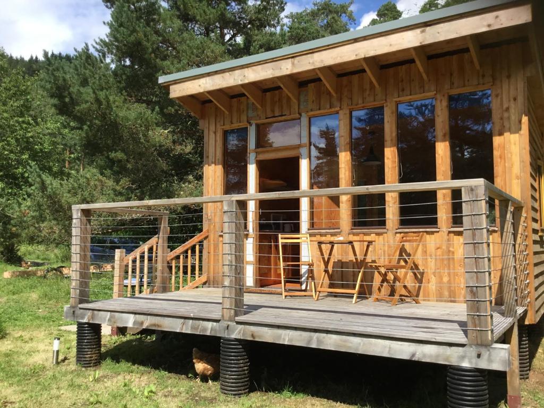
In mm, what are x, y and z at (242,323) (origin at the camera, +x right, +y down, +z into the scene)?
(-279, 1135, 4273)

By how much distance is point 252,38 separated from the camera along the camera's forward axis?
627 inches

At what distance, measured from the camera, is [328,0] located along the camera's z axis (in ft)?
88.5

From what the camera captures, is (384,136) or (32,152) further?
(32,152)

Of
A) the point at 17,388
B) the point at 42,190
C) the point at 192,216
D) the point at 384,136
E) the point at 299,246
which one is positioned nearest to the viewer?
the point at 17,388

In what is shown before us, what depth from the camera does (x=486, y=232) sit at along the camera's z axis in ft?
10.6

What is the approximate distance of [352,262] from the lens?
600 cm

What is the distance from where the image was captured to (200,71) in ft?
22.3

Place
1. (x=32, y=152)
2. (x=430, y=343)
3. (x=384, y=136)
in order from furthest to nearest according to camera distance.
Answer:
(x=32, y=152)
(x=384, y=136)
(x=430, y=343)

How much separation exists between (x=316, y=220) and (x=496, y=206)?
2614 millimetres

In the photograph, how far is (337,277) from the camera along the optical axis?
6145 mm

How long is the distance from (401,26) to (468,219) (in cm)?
295

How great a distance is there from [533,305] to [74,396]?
4.89 meters

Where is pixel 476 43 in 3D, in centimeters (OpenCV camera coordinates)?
(234, -183, 516)

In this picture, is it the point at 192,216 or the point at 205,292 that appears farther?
the point at 192,216

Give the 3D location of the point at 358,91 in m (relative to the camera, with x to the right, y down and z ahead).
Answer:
(1.19, -1.55, 6.21)

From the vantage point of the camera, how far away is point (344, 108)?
6297 millimetres

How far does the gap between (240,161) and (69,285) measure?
259 inches

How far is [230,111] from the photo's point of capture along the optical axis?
289 inches

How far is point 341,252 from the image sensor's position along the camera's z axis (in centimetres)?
609

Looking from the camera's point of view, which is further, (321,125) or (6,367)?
(321,125)

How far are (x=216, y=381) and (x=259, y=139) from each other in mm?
3728

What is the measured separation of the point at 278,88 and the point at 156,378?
4413mm
